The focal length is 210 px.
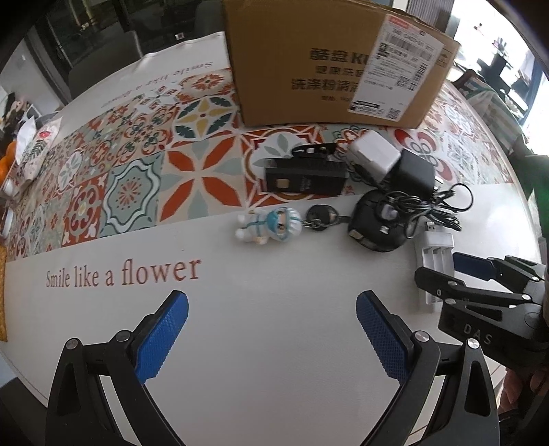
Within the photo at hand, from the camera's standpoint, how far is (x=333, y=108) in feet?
0.633

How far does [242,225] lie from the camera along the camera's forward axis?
6.61 inches

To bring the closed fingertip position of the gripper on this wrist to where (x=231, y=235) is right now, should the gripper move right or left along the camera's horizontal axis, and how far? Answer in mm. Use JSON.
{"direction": "left", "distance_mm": 35}

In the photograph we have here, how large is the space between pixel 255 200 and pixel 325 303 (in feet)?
0.354

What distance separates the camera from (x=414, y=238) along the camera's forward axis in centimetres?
16.9

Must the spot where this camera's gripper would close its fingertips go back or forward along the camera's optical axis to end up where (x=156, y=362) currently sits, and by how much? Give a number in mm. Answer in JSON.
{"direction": "back", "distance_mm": 62}

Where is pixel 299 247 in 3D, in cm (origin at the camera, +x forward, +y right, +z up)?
(17.4, 2.3, -1.2)

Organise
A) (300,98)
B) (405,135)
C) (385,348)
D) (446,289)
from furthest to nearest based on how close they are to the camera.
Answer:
(405,135), (300,98), (446,289), (385,348)

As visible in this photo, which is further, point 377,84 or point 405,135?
point 405,135

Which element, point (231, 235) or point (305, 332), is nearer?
point (305, 332)

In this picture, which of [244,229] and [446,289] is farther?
[244,229]

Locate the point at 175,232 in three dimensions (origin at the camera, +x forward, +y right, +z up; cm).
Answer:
(18.3, -9.0, 0.1)

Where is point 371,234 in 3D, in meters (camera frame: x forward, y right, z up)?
(0.151, 0.077, -0.001)

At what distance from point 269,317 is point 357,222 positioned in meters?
0.101

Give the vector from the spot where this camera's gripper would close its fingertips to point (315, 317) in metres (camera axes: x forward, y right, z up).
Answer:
(0.024, 0.034, -0.032)

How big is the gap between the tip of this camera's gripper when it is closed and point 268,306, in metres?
0.037

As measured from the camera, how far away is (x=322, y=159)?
17.4cm

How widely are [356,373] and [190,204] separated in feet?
0.700

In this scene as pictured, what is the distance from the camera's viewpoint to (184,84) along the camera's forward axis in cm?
27.3

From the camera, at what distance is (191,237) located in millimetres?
180

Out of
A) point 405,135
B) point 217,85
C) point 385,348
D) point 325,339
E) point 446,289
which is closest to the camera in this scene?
point 385,348

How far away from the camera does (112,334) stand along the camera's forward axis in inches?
5.90

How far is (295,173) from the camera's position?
16.6 centimetres

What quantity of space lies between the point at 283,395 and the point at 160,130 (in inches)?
13.01

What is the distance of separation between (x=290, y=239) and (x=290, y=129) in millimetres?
130

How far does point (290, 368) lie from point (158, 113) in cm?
35.8

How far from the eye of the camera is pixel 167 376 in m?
0.139
